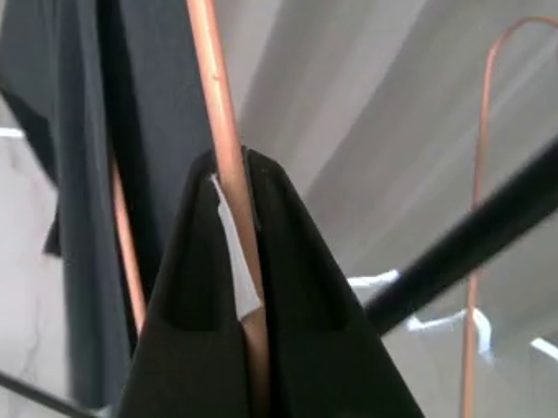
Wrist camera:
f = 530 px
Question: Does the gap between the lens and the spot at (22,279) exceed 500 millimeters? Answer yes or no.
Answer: yes

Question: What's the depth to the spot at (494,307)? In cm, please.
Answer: It's 129.8 centimeters away.

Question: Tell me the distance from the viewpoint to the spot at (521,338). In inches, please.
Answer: Estimated at 52.7 inches.

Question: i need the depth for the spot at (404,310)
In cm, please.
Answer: 29.9 centimeters.

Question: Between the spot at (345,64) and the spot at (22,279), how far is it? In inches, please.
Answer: About 31.3 inches.

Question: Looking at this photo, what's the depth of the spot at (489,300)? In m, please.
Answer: Maybe 1.279 meters.

